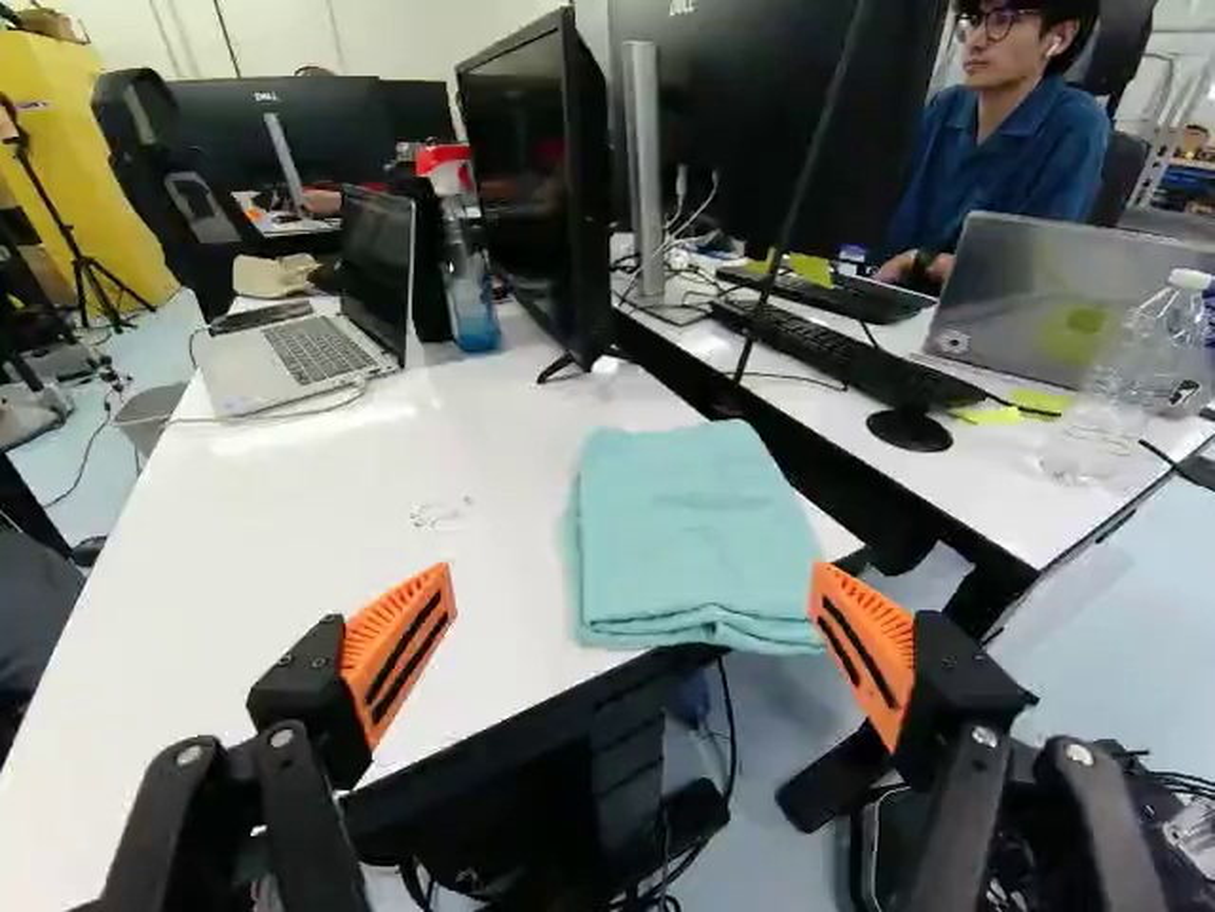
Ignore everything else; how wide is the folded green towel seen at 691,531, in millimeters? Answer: Close to 214 mm.
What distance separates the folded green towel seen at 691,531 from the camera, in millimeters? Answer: That's 386 mm.
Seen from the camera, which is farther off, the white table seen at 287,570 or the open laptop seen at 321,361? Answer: The open laptop is the farther one.
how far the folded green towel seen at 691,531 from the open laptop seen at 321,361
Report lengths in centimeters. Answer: Looks like 61.4 cm.
